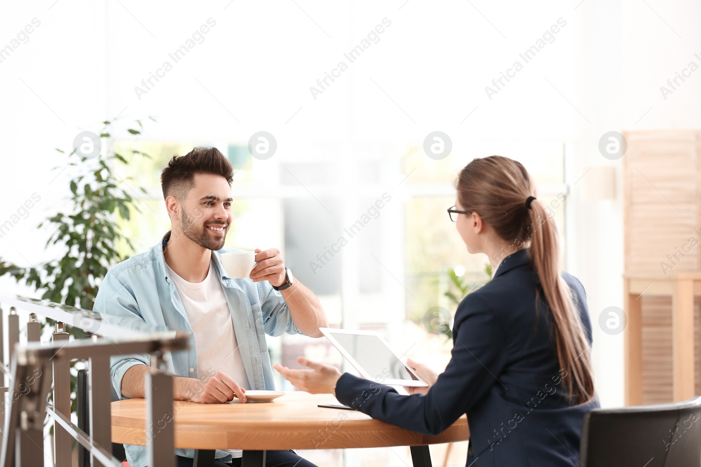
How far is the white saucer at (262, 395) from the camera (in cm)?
487.6
